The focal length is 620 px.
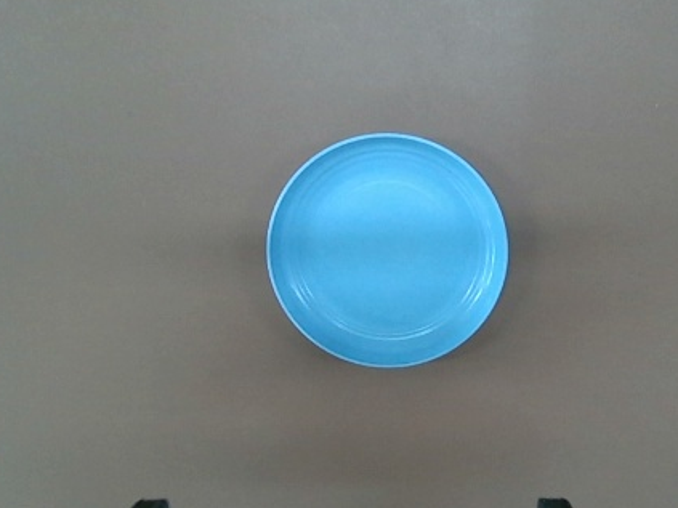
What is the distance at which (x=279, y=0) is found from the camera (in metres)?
0.494

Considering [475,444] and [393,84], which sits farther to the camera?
[475,444]

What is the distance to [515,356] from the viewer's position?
54.0 centimetres

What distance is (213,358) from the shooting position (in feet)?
1.865

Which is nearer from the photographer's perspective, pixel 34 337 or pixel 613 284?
pixel 613 284

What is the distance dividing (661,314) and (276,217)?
0.341 metres

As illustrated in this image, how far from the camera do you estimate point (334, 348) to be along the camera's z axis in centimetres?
53.0

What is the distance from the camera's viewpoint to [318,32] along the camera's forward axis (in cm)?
49.7

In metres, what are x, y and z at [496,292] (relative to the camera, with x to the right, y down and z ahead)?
(0.130, 0.032, 0.505)

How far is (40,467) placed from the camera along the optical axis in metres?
0.612

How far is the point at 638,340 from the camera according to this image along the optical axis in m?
0.525

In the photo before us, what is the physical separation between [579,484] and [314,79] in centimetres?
43.8

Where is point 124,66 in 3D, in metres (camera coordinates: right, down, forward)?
(-0.171, -0.150, 0.518)

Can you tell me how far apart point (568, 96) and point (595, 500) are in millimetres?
375

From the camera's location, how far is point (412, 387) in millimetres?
556

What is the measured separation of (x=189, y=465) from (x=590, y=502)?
1.260ft

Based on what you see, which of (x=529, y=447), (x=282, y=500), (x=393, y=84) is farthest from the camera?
(x=282, y=500)

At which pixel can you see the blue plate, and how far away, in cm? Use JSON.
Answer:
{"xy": [387, 250], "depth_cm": 52.4}
